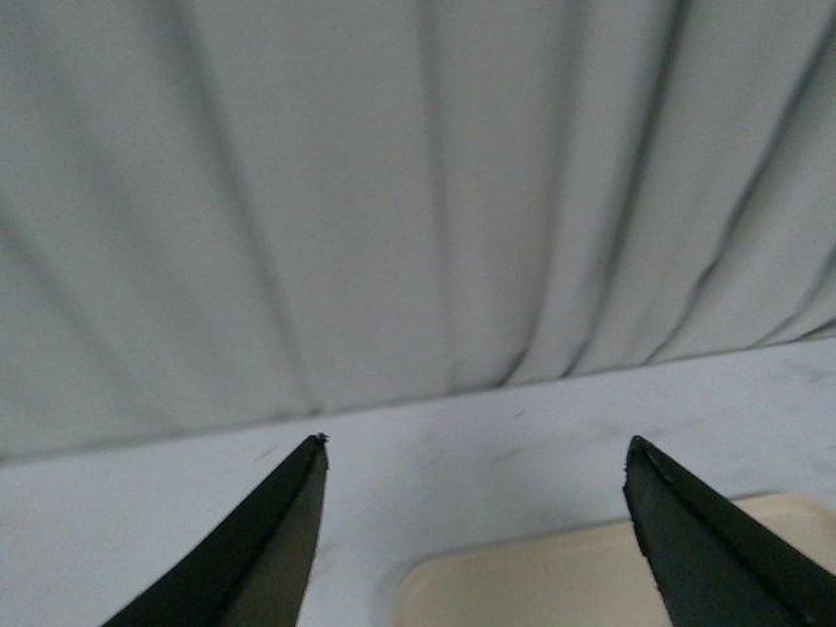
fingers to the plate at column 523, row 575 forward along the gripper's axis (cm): 14
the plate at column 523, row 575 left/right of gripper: right
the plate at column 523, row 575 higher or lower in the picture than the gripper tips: lower
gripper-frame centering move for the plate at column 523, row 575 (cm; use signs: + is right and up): 6, -25
